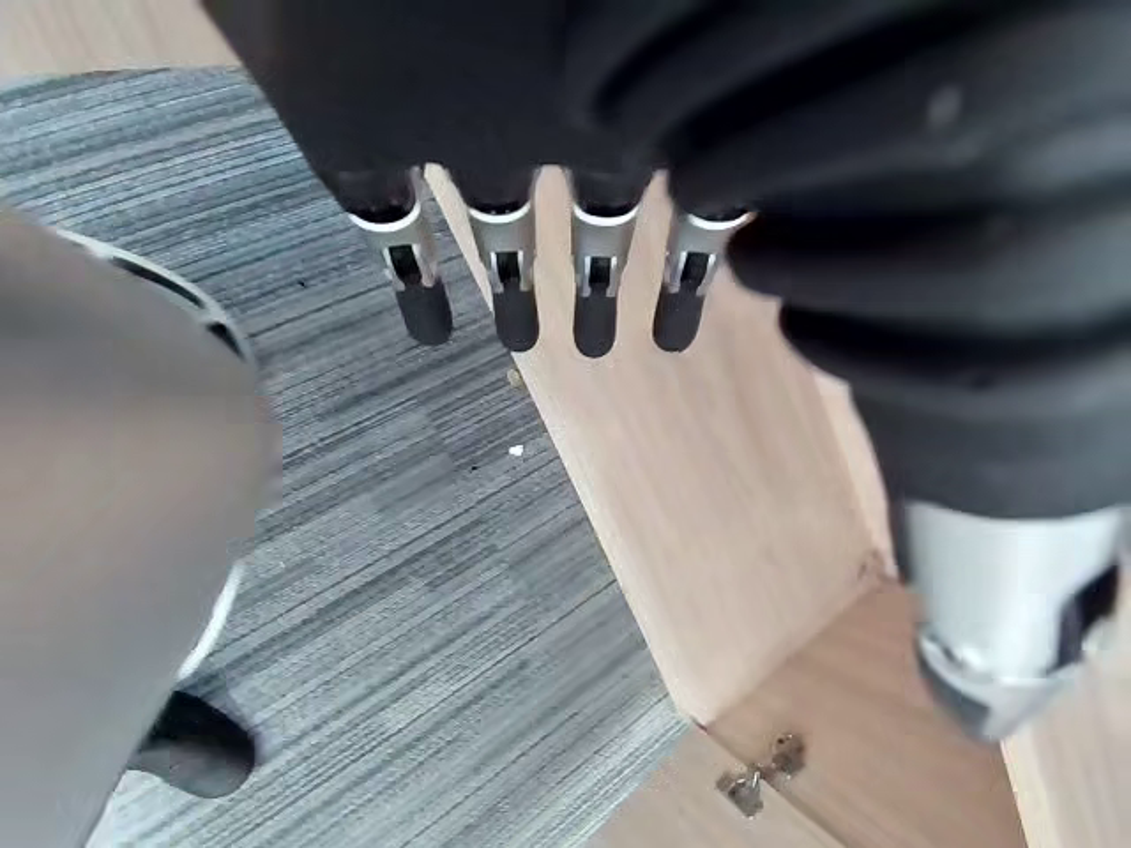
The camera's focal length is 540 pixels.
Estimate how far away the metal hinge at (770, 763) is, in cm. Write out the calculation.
True span ≈ 10.1 cm
Edges: (732, 802), (798, 736)
Span in pixels = √((798 - 732)² + (802 - 736)²) = 93 px
Distance from the camera = focal length × true span / span in pixels = 540 × 10.1 / 93 = 58.6 cm
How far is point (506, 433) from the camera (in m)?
0.625
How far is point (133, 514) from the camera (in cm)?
14.4
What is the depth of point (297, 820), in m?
0.542
